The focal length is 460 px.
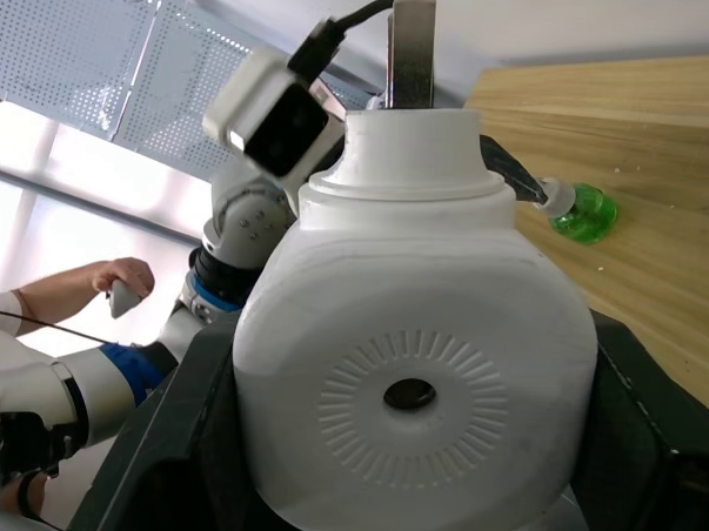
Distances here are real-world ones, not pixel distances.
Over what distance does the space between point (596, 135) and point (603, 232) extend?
10.2 centimetres

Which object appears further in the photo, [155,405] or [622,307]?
[622,307]

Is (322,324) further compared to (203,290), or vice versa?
(203,290)

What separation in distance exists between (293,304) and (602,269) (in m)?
0.35

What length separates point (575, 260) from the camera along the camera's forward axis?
1.231 feet

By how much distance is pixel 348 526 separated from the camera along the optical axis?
0.256ft

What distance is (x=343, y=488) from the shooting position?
7.6 centimetres

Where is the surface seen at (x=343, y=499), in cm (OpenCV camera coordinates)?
(-0.2, 3.9, 7.6)

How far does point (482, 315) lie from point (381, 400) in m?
0.02

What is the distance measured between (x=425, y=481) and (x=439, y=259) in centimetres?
3.8

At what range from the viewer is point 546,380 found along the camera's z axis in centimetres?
6.8

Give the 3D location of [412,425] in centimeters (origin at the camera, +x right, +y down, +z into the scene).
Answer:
(0.9, 2.6, 7.3)

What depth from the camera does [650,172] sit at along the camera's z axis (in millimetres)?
341

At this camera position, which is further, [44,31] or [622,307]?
[44,31]

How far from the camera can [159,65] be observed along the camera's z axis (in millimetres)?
1126

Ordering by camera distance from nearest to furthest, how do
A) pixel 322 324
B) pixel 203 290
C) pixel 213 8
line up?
pixel 322 324
pixel 203 290
pixel 213 8

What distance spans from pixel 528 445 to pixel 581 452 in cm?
1.2

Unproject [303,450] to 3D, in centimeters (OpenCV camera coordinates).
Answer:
(-0.8, 3.0, 7.3)

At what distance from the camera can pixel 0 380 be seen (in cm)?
27.5

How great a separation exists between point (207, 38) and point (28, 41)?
1.336ft

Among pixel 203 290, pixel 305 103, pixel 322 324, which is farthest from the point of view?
pixel 203 290

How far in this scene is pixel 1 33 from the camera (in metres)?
1.05

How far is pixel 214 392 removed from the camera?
0.219 feet
